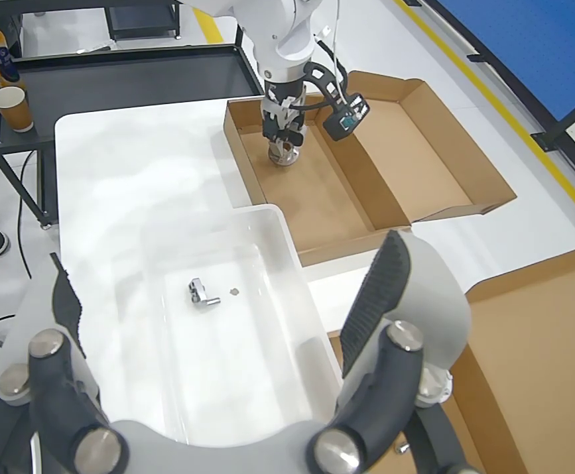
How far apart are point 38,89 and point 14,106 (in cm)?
15.6

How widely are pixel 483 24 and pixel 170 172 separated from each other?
2182mm

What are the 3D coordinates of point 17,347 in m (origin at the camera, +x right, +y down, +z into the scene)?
(-0.070, 0.029, 0.073)

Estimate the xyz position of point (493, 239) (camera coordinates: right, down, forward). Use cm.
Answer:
(80.2, 1.3, 137.5)

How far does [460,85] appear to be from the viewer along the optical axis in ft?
5.990

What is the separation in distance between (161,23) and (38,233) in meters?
1.193

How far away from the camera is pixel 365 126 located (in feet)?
2.053

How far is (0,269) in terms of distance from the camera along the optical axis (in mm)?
844

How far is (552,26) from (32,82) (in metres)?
2.265

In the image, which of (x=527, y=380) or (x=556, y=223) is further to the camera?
(x=556, y=223)

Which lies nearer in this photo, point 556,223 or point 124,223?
point 124,223

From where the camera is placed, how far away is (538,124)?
183.7 centimetres

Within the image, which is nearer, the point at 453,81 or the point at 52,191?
the point at 52,191

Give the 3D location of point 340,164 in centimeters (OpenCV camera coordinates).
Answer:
(9.9, -13.8, 63.4)

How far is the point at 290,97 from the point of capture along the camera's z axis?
46.6 centimetres

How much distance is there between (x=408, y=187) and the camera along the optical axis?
0.584 meters

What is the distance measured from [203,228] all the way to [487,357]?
415mm

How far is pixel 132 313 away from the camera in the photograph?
409 millimetres

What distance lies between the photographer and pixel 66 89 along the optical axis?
730mm

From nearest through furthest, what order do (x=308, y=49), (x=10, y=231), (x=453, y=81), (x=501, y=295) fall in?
(x=308, y=49)
(x=501, y=295)
(x=10, y=231)
(x=453, y=81)

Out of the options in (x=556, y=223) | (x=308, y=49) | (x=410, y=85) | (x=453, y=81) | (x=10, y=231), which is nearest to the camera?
(x=308, y=49)

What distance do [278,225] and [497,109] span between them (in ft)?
6.227

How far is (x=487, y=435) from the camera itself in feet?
1.507
